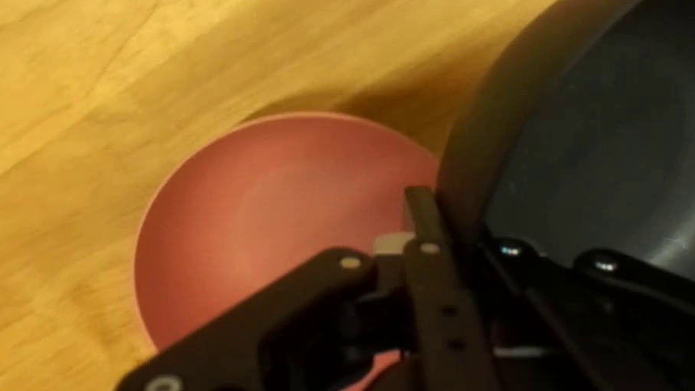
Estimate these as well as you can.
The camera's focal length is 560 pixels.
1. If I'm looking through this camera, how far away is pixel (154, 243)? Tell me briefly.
Its depth is about 290 mm.
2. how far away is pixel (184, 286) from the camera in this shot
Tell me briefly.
About 310 mm.
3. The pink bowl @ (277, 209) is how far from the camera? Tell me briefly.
About 318 mm from the camera.
